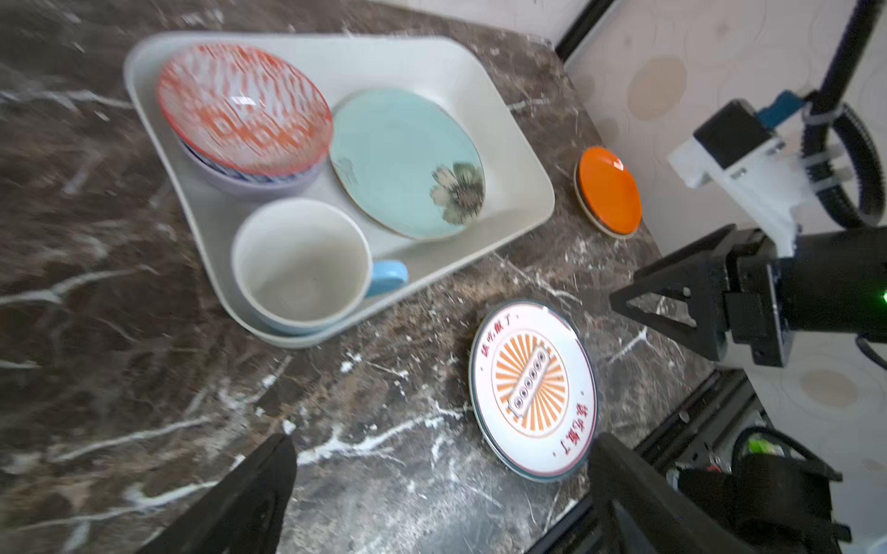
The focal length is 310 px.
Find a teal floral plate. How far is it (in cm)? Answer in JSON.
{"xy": [404, 158], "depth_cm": 38.2}
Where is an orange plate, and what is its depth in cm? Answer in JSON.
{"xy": [608, 187], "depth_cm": 54.7}
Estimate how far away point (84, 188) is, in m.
0.25
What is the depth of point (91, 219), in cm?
24.8
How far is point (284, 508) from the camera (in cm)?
9.0
